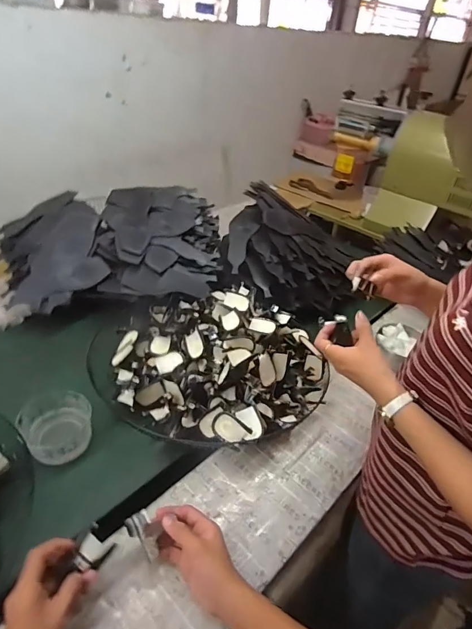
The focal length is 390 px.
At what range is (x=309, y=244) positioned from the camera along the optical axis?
3.505 ft

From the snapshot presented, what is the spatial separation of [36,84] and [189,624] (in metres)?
2.038

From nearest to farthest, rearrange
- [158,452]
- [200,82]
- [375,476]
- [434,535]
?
[434,535], [375,476], [158,452], [200,82]

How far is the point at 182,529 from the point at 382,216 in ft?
4.532

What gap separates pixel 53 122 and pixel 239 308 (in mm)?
1567

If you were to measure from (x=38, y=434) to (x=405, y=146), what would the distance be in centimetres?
145.6

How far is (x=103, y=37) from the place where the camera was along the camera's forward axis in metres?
1.808

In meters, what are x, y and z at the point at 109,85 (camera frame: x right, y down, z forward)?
(-0.614, -1.108, 1.920)

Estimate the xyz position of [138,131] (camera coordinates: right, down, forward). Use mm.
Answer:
(-533, -999, 2151)

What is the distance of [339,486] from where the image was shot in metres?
0.640

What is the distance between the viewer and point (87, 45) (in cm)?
179.3

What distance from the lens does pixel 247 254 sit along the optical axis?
1.013 m

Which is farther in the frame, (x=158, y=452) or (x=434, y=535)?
(x=158, y=452)

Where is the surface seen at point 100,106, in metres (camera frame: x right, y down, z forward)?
(-0.674, -1.038, 1.972)

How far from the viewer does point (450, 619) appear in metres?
1.217

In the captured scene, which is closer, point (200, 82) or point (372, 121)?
point (372, 121)

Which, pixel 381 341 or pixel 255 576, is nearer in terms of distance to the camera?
pixel 255 576

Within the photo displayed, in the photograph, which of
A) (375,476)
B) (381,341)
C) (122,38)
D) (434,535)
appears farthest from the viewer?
(122,38)

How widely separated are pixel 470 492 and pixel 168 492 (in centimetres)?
42.7

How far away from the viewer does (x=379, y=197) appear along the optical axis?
1.519 metres

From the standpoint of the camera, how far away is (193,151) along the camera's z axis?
8.227 feet

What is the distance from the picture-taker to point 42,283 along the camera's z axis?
925 millimetres

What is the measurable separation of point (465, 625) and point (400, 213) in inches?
55.60
